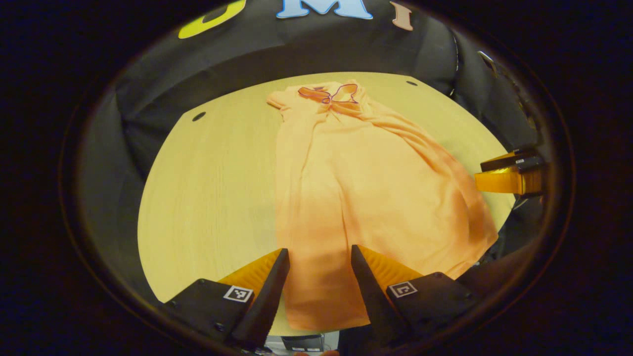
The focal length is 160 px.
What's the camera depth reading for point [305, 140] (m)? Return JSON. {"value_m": 0.251}
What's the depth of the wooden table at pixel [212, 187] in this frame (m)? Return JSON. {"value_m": 0.223}
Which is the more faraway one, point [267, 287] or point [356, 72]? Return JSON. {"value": "point [356, 72]"}
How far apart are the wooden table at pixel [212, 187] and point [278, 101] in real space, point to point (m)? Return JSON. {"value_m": 0.272}
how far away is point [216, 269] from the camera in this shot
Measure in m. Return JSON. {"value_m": 0.147}
